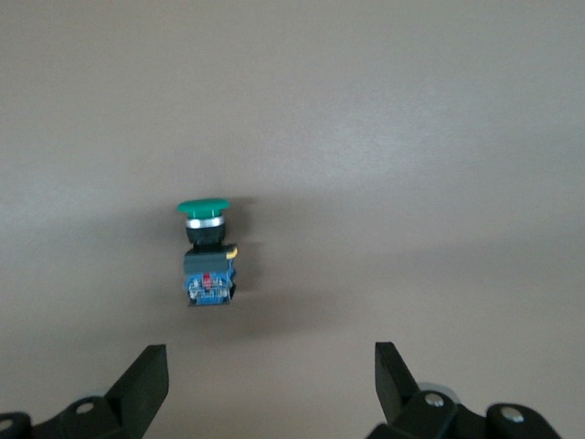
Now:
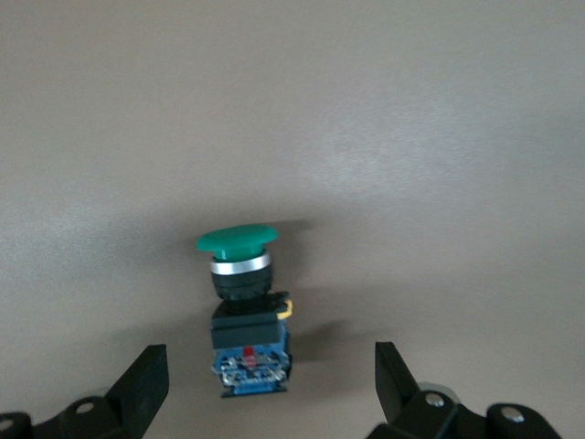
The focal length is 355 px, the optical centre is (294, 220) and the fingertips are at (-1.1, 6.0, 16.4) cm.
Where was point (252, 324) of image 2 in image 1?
[210, 260]
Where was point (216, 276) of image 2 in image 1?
[188, 229]
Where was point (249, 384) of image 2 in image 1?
[206, 298]
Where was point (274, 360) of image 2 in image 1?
[223, 284]
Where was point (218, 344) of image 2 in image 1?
[187, 271]
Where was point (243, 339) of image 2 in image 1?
[204, 269]
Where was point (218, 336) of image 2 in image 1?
[188, 266]
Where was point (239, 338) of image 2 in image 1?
[201, 268]
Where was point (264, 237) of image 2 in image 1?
[221, 205]
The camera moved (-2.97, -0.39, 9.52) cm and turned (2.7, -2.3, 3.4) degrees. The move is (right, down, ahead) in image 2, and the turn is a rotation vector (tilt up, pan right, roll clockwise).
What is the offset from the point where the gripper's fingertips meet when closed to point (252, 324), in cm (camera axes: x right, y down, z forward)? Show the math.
Same point in image 1: (210, 260)
Lens distortion: small
Without the rotation = (210, 260) rotated by (-2.7, 2.3, -3.4) degrees = (227, 281)
Disparity in y = 281 - 324 = -43 px
Pixels from centre = 281 - 220 = 61 px
Depth = (focal length · move down - pixels from centre · move ahead) / disparity = (355 · (-0.39) - 61 · 9.52) / (-43) = (-138.45 - 580.72) / (-43) = -719.17 / (-43) = 16.7 cm
Right of the camera = (x - centre x) · depth / focal length = (252 - 294) · 16.7 / 355 = -2.0 cm
Down from the camera = (y - centre y) · depth / focal length = (324 - 220) · 16.7 / 355 = 4.9 cm
Offset = (right, down, depth) - fingertips = (-2.0, 4.9, 16.7) - (-1.1, 6.0, 16.4) = (-0.9, -1.1, 0.3) cm
Between the fingers? maybe
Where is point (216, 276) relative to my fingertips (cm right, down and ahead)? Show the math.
Same point in image 1: (188, 229)
Lens distortion: small
Without the rotation = (188, 229) rotated by (-2.7, 2.3, -3.4) degrees = (204, 251)
Disparity in y = 251 - 276 = -25 px
Pixels from centre = 251 - 220 = 31 px
Depth = (focal length · move down - pixels from centre · move ahead) / disparity = (355 · (-0.39) - 31 · 9.52) / (-25) = (-138.45 - 295.12) / (-25) = -433.57 / (-25) = 17.3 cm
Right of the camera = (x - centre x) · depth / focal length = (216 - 294) · 17.3 / 355 = -3.8 cm
Down from the camera = (y - centre y) · depth / focal length = (276 - 220) · 17.3 / 355 = 2.7 cm
Offset = (right, down, depth) - fingertips = (-3.8, 2.7, 17.3) - (-1.1, 6.0, 16.4) = (-2.7, -3.3, 0.9) cm
Between the fingers? no
